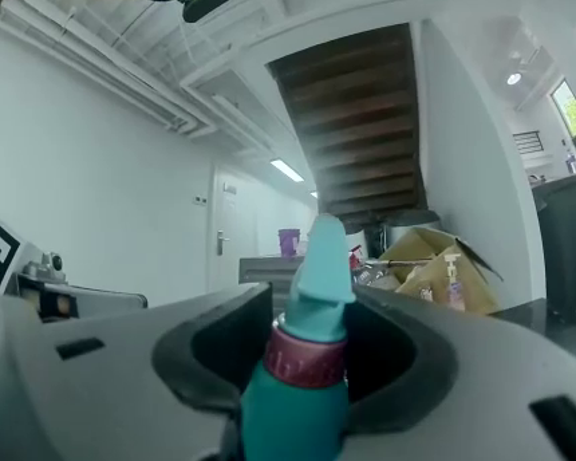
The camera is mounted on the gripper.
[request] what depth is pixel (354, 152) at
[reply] 2.01 m
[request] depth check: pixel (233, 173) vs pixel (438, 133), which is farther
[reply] pixel (233, 173)
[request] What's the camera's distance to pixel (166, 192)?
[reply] 1.99 m
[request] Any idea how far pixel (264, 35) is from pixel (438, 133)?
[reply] 1.67 m
